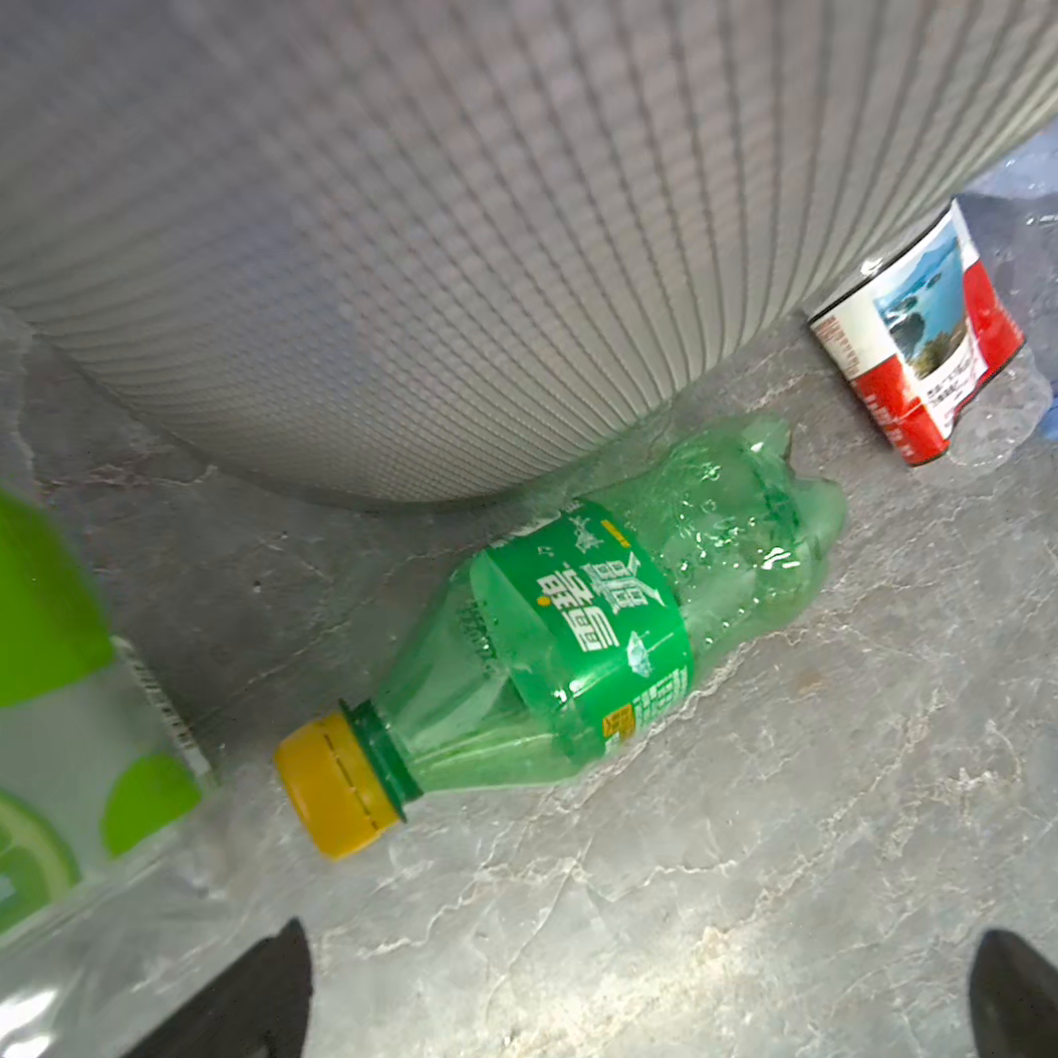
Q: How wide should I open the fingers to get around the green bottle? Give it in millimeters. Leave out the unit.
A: 55
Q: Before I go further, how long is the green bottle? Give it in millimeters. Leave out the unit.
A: 155
